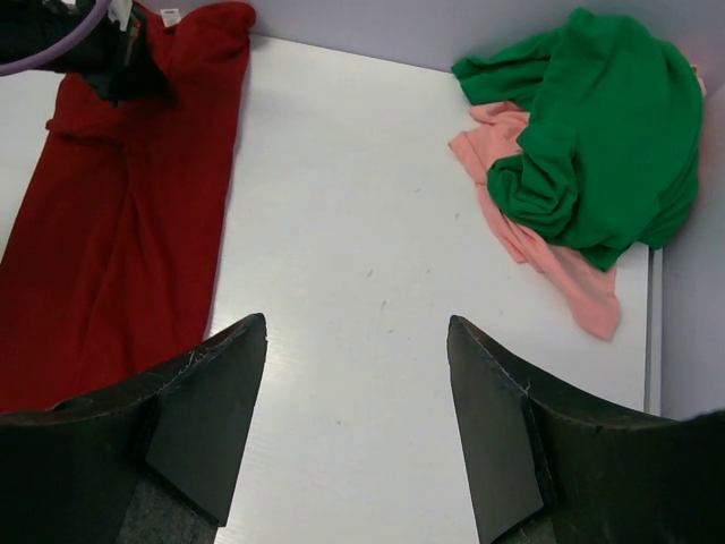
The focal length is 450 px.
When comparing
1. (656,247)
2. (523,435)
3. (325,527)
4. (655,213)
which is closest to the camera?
(523,435)

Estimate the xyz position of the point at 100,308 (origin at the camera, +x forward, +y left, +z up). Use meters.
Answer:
(0.445, 0.273, -0.039)

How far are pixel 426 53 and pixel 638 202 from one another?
311mm

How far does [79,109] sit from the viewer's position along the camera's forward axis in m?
0.541

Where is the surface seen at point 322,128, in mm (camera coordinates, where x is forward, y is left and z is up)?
(541, 60, 171)

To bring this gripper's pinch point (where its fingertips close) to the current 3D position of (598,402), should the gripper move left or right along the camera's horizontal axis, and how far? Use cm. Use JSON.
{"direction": "right", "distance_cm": 4.6}

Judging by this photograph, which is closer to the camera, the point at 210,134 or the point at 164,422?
the point at 164,422

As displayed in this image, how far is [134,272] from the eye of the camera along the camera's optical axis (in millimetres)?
459

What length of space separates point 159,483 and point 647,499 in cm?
7.4

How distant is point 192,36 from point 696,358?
678 millimetres

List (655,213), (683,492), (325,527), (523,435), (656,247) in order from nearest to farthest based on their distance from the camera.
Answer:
(683,492)
(523,435)
(325,527)
(655,213)
(656,247)

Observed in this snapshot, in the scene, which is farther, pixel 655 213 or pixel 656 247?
pixel 656 247

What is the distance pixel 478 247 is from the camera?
485mm

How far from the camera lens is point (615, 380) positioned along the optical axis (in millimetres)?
434

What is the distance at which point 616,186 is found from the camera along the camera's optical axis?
429 mm

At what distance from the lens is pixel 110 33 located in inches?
16.70

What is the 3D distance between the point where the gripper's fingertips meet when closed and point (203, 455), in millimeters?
65

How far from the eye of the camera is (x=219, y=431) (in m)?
0.105

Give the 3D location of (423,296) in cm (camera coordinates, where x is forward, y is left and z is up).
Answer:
(46.3, -5.3, -2.8)

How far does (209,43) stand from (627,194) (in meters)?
0.518

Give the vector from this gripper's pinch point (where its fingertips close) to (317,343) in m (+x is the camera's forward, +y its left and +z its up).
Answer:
(0.293, 0.048, -0.055)

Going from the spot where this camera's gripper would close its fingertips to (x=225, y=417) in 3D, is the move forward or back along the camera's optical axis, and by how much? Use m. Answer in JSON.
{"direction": "back", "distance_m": 0.040}

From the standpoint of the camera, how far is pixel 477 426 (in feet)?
0.351

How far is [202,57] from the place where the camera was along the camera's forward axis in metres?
0.552

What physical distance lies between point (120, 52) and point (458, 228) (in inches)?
15.24

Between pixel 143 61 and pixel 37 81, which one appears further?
pixel 37 81

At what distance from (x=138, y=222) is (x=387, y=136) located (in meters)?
0.300
